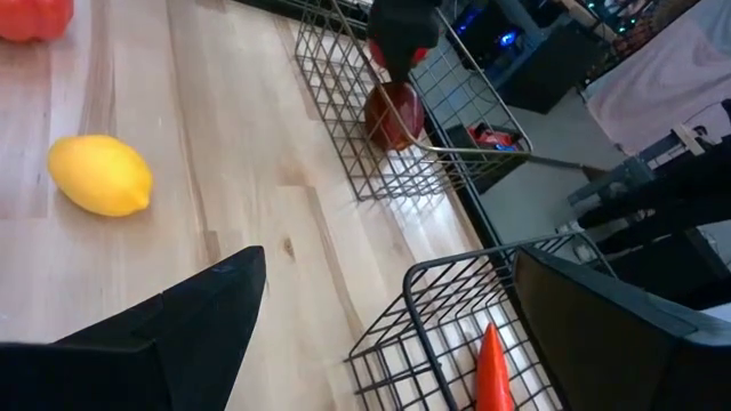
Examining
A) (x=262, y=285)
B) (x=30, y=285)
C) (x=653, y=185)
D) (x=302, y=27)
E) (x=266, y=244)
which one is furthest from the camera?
(x=653, y=185)

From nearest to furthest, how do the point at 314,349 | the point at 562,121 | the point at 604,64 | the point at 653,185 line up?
the point at 314,349 → the point at 653,185 → the point at 562,121 → the point at 604,64

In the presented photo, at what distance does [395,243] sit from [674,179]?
256.5cm

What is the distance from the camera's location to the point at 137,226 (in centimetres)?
28.0

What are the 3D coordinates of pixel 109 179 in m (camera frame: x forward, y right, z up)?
(0.246, -0.170, 0.016)

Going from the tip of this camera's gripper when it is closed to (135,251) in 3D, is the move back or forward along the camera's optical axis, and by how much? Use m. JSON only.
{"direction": "forward", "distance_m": 0.162}

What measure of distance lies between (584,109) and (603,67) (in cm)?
49.2

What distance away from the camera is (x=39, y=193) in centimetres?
25.7

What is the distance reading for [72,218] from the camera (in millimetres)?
260

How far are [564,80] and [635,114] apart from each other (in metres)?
1.169

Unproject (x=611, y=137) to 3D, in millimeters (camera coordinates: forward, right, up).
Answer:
(3980, 2657, 713)

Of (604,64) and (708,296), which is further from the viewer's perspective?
(604,64)

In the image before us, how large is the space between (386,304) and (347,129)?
0.228m

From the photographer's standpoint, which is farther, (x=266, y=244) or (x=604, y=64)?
(x=604, y=64)

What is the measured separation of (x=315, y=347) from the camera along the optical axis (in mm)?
305

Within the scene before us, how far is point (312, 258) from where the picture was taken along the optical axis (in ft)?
1.143

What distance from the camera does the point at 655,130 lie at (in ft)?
11.998

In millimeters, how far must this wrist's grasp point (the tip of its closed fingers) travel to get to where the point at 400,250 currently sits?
309

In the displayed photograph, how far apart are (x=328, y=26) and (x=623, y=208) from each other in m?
2.590

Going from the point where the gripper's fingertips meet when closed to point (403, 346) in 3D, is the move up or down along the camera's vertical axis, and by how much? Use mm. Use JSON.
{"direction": "down", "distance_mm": 115}

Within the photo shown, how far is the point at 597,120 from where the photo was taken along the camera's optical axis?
160.67 inches

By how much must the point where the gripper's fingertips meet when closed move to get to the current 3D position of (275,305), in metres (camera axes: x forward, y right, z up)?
(0.197, -0.083, -0.065)

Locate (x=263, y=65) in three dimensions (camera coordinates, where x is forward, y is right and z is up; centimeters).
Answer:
(45.9, -12.5, 17.1)

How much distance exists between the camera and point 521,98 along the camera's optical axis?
130.14 inches

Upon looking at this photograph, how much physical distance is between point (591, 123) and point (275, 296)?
4728mm

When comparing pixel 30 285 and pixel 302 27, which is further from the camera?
pixel 302 27

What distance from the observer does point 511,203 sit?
2261mm
